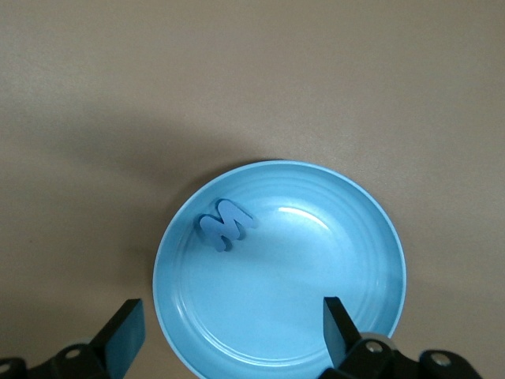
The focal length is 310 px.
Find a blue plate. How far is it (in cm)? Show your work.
Pixel: (239, 296)
Edge pixels: (154, 270), (405, 270)
Size in pixels = 405 - 154 = 251 px
True size: about 19.3 cm
Distance = focal length * true size / size in pixels = 310 * 19.3 / 251 = 23.8 cm
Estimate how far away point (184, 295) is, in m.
0.25
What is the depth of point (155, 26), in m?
0.23
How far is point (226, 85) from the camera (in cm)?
24.2
